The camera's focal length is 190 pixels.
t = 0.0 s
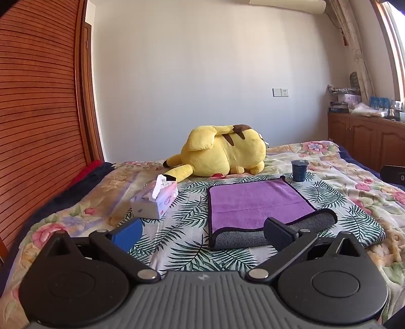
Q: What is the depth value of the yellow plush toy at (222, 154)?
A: 78.4 cm.
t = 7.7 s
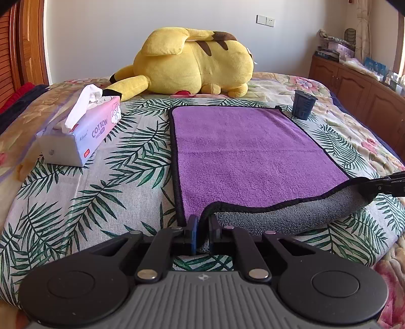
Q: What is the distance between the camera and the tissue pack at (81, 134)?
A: 20.4 cm.
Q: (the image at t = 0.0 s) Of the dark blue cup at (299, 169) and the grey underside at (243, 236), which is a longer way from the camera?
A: The dark blue cup.
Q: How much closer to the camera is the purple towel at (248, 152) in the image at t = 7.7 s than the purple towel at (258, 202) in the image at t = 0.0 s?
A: 23.5 cm.
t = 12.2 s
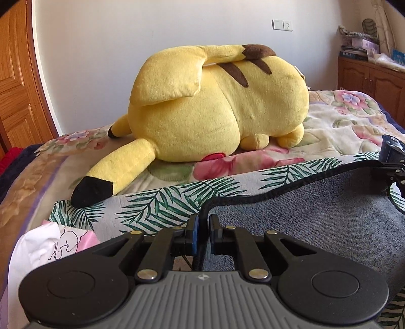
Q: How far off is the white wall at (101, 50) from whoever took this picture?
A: 93.8 cm.
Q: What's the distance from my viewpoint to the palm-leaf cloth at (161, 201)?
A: 24.3 cm.
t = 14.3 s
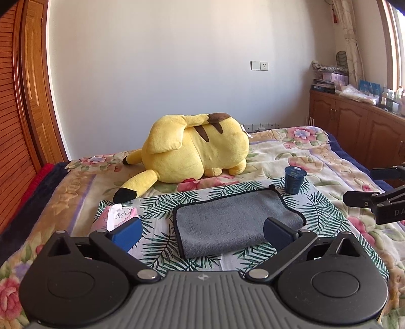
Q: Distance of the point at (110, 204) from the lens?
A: 50.6 cm.
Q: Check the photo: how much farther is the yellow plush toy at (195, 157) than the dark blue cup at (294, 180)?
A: 13.1 cm.
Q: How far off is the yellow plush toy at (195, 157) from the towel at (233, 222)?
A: 27.4 cm.
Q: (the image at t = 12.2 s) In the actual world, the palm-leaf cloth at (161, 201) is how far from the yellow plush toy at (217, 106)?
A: 18.2 cm.
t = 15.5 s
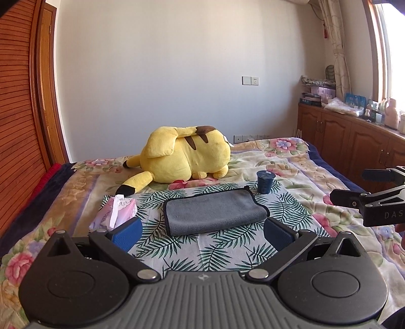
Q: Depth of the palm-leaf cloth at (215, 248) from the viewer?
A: 42.7 cm.
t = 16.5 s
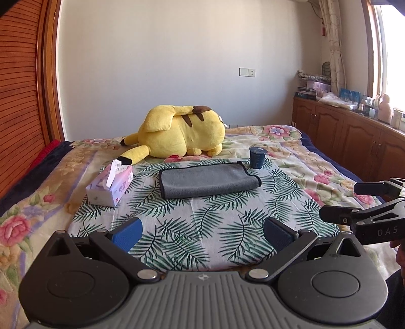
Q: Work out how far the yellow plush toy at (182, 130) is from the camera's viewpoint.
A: 76.5 cm.
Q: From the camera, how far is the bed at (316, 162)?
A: 77.5 cm.
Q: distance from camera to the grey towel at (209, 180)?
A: 56.1 cm.
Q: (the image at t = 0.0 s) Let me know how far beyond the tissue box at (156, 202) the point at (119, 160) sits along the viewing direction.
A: 139.3 cm.
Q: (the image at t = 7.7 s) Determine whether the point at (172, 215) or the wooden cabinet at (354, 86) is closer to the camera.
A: The point at (172, 215).
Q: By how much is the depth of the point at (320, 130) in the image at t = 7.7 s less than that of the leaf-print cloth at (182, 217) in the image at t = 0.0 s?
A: 8.9 cm.
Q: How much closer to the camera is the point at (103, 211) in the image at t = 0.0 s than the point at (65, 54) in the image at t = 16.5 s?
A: 60.4 cm.
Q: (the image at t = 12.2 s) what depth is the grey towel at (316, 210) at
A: 18.3 cm.
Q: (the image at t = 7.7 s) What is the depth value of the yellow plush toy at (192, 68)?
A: 47.5 cm.
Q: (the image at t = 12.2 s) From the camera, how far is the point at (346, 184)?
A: 19.1 cm.
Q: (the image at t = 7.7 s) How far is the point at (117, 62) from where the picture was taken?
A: 118.7 cm.
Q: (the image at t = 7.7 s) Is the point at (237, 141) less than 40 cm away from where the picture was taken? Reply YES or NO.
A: YES.
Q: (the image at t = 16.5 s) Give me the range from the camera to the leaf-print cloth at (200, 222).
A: 41.3 cm.
